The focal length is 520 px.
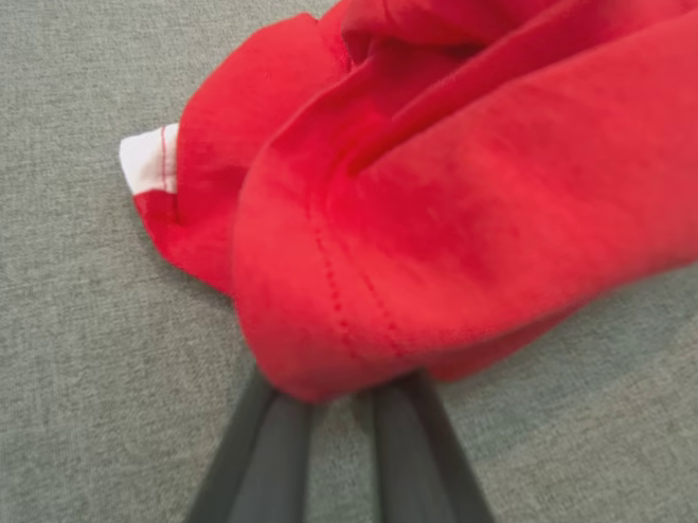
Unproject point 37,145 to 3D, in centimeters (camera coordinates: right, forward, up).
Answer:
(-9.2, 14.5, 3.4)

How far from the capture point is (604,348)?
0.486 feet

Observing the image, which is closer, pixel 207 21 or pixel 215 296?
pixel 215 296

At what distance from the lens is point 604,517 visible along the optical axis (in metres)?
0.123

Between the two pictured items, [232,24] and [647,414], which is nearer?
[647,414]

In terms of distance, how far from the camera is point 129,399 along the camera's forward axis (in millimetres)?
113

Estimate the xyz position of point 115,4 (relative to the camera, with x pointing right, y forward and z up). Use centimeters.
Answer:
(-9.1, 19.3, 10.1)

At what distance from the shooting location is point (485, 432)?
0.128 meters

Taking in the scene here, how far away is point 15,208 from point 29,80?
5.4cm

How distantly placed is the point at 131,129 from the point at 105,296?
59mm

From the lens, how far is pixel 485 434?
0.128m

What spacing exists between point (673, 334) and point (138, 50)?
19.8cm

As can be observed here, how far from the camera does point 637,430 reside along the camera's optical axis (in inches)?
5.39

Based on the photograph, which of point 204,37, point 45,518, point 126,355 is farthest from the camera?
point 204,37

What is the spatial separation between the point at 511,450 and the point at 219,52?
16.2 centimetres

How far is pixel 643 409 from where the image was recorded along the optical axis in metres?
0.140

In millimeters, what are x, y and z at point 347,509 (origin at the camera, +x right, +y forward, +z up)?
(0, 112, -54)

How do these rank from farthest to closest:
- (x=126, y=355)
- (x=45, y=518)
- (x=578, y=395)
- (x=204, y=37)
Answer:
(x=204, y=37) → (x=578, y=395) → (x=126, y=355) → (x=45, y=518)

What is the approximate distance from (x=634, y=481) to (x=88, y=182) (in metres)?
0.164

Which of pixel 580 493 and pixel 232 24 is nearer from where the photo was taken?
pixel 580 493

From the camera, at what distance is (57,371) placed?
113 mm

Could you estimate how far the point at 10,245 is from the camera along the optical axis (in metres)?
0.126
